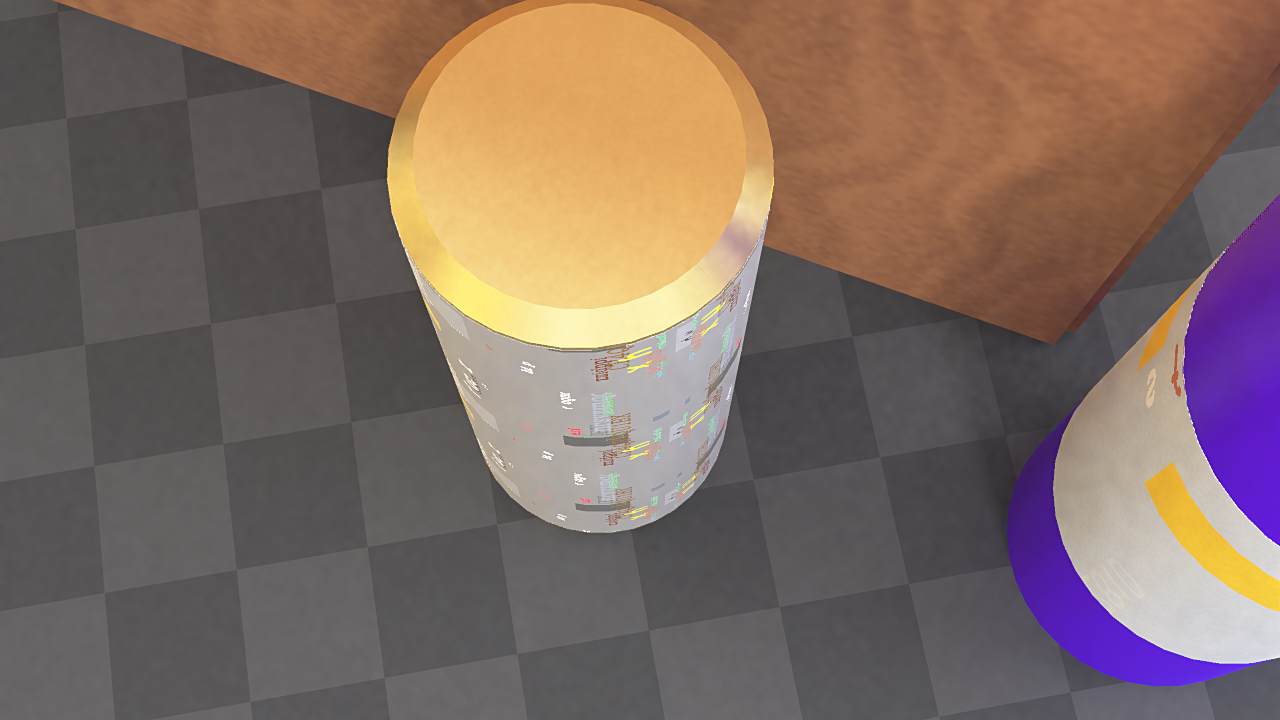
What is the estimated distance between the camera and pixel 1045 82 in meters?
0.254

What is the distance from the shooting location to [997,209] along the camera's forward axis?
0.986 ft

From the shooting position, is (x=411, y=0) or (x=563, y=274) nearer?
(x=563, y=274)

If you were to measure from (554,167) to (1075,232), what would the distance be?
4.80 inches

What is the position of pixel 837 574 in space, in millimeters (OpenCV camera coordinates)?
(41, 44, 336)

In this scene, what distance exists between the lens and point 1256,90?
9.26 inches

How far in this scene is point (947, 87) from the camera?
266 millimetres

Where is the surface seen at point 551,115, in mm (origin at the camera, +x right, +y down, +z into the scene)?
(-12, -33, 220)

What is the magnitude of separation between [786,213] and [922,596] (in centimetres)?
8.4

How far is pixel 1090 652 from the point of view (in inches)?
12.63

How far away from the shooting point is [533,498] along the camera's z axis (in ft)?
1.041

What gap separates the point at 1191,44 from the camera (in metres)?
0.231

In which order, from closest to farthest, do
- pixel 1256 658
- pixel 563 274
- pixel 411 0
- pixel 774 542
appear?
pixel 563 274 < pixel 1256 658 < pixel 411 0 < pixel 774 542

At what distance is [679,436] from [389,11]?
0.348 feet

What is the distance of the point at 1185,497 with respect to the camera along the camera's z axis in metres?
0.237

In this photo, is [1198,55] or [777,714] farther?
[777,714]

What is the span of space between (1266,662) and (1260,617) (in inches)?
3.52
